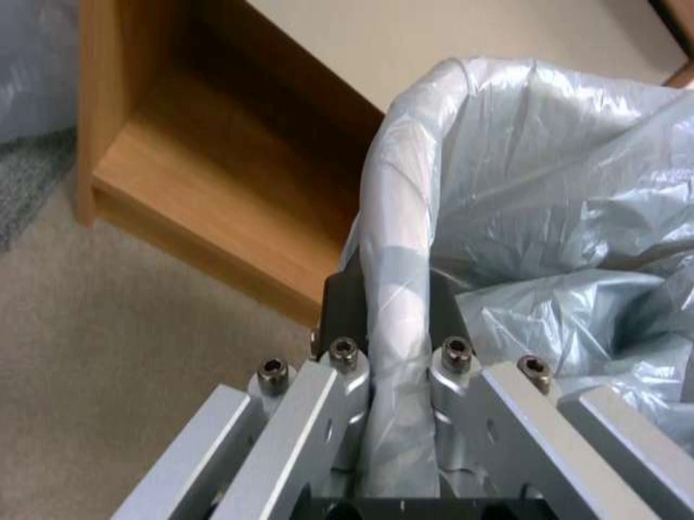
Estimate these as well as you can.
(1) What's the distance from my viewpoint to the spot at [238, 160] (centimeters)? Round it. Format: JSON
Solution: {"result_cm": 46}
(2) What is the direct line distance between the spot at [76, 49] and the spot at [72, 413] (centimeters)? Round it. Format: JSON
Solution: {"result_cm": 29}
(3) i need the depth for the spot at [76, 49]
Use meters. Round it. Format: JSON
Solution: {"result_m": 0.38}
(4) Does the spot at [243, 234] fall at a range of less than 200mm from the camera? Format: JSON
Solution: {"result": false}
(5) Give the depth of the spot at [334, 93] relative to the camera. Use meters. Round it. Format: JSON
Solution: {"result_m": 0.59}
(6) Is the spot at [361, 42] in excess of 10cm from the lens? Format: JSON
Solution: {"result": true}
